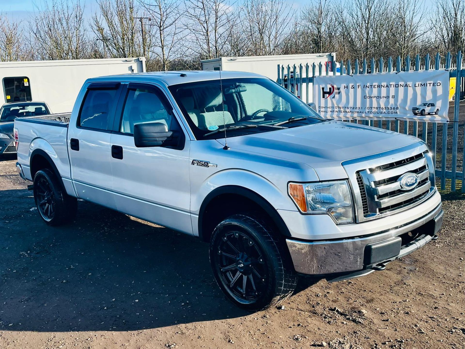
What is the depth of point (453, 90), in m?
7.480
